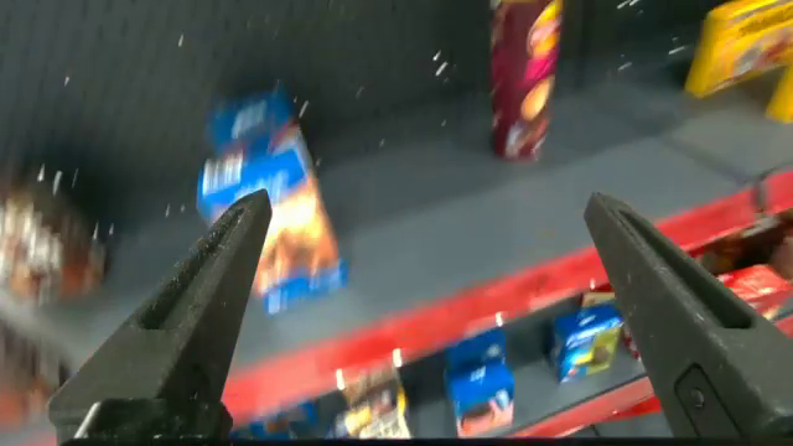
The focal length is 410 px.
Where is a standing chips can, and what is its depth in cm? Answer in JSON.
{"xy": [527, 74], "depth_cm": 41.9}
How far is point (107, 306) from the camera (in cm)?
43.1
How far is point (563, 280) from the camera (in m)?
0.378
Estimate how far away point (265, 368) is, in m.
0.338
